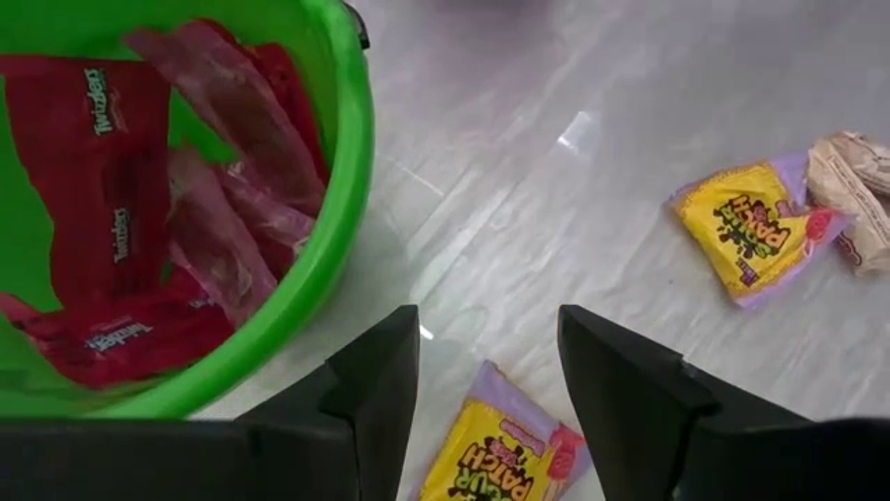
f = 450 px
In the left-right direction, the yellow Sour Patch packet near column 753, row 223 is displaced from the claw by 16.0 cm to the right.
To be level with the red candy packet near column 113, row 341, the gripper must still advance 5.0 cm.
To be level with the tan wrapper near column 839, row 189, the gripper must still advance 15.3 cm.
